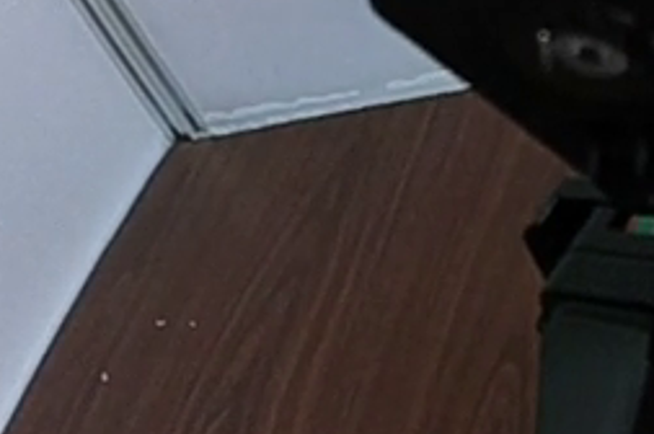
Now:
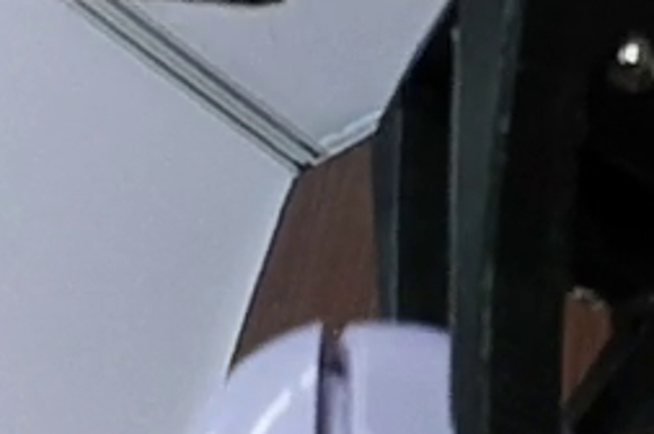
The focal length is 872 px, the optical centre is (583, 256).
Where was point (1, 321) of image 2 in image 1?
out of view
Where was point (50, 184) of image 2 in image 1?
out of view
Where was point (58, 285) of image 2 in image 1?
out of view
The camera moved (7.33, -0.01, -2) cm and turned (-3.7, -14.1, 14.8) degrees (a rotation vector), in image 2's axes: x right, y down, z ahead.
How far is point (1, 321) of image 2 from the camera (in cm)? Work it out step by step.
Same point in image 1: out of view, so can't triangulate
Depth by eye ≈ 59.9 cm
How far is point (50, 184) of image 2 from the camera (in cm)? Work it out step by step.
Same point in image 1: out of view, so can't triangulate
Depth by eye ≈ 66.4 cm
